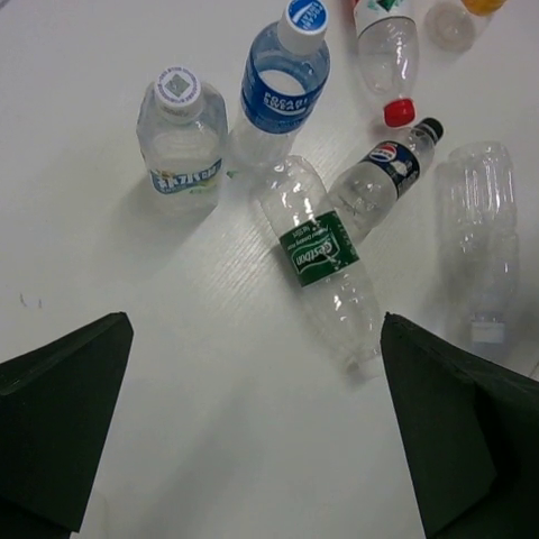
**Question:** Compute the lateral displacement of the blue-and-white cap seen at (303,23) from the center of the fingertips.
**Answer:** Approximately 2.9 cm to the right.

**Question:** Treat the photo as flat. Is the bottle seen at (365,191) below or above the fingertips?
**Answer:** In the photo, the bottle seen at (365,191) is above the fingertips.

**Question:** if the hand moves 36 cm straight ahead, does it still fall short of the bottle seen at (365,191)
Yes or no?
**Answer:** No.

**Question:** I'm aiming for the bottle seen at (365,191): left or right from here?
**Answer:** right

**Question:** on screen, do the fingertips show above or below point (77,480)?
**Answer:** The fingertips appear above point (77,480) in the photo.

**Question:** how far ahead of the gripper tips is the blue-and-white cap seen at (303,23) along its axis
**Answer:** About 21.3 cm.

